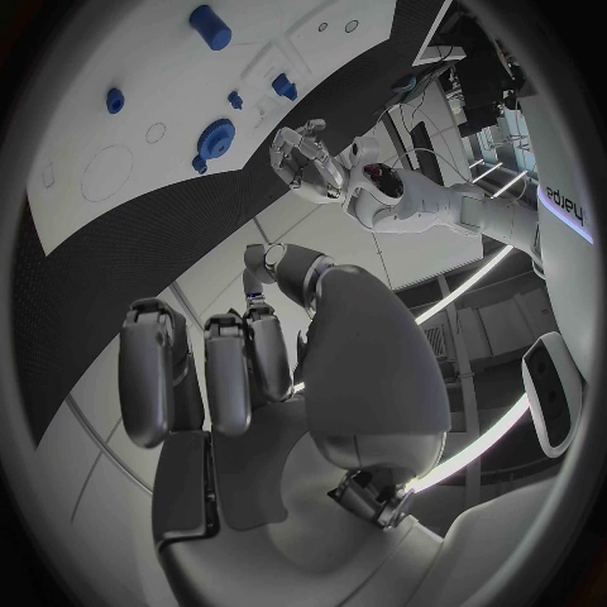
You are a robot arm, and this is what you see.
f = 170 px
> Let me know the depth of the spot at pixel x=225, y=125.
17.7 centimeters
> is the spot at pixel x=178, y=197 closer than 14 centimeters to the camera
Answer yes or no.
No
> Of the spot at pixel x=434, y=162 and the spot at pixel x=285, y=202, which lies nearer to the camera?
The spot at pixel x=434, y=162
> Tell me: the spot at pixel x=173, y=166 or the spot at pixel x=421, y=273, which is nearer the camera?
The spot at pixel x=173, y=166
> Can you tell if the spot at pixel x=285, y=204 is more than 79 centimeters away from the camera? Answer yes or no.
Yes
